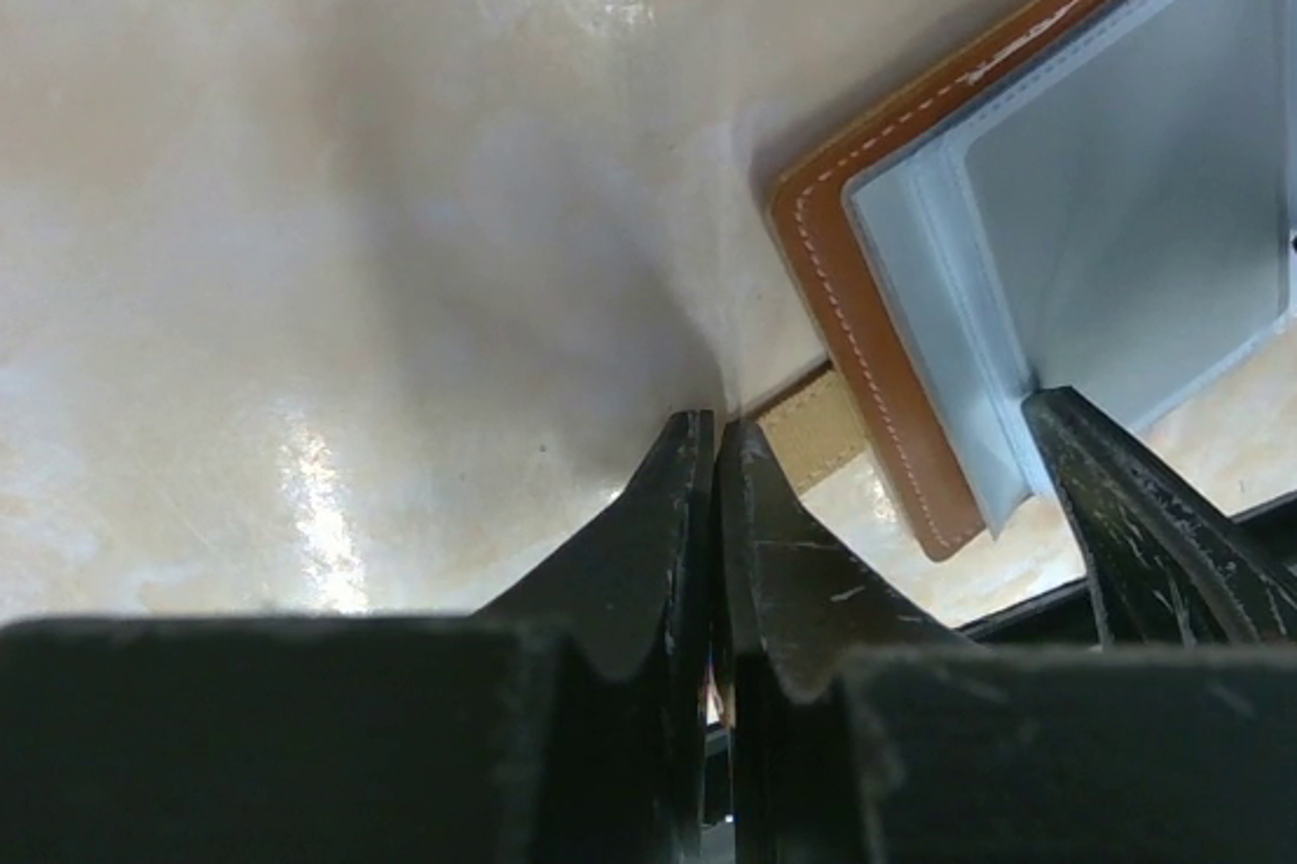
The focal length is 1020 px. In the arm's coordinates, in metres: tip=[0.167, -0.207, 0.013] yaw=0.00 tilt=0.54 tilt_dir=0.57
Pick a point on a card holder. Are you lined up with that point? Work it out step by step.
Card holder: at (1291, 64)
Where the gripper would land: (701, 433)
Gap right in the image ≈ 0.093 m
Gap up in the image ≈ 0.047 m
Image right, in the arm's axes = (cos(yaw), sin(yaw)) = (cos(0.00), sin(0.00)) = (1.000, 0.000)
Image up, in the arm's axes = (-sin(yaw), cos(yaw)) = (0.000, 1.000)
Move = gap right * image right + gap up * image up = 0.093 * (1.000, 0.000) + 0.047 * (0.000, 1.000) = (0.093, 0.047) m
Goal = tip + move = (0.167, -0.207) + (0.093, 0.047) = (0.260, -0.160) m
Distance to move = sqrt(0.093^2 + 0.047^2) = 0.104 m
Lined up (within 0.02 m)? 0.104 >= 0.02, so no
